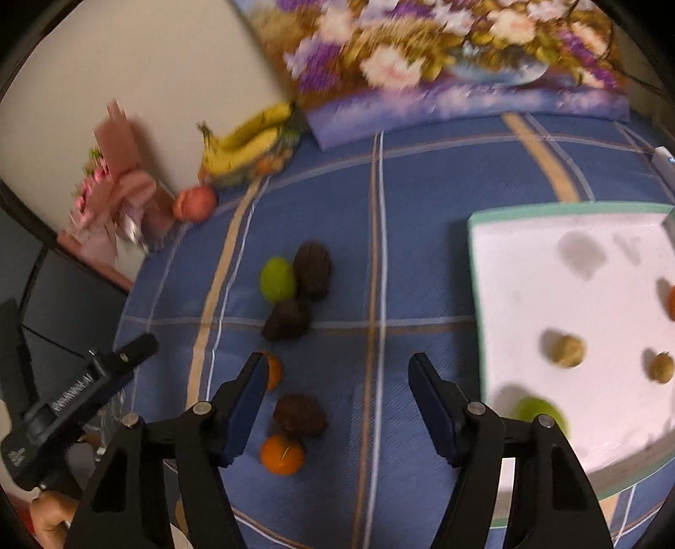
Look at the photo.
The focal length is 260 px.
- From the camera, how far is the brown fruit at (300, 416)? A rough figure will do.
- 185 mm
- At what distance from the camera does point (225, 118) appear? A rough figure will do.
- 401 mm
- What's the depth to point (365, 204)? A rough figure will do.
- 282 mm
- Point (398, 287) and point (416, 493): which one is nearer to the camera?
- point (416, 493)
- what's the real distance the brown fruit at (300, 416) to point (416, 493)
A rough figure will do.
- 111 mm
